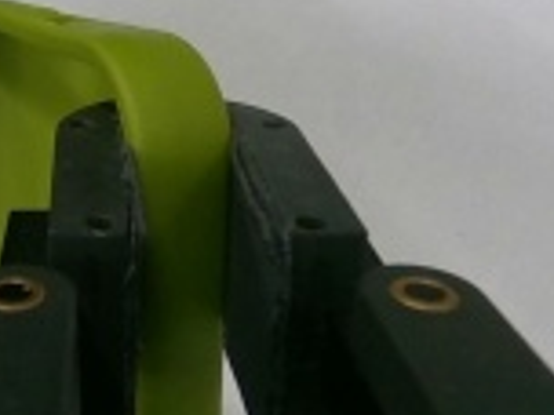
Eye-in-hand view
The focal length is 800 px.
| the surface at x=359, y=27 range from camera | 269 mm |
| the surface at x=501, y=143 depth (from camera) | 243 mm |
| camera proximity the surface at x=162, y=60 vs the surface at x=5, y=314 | the surface at x=5, y=314 |
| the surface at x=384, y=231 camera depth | 238 mm |
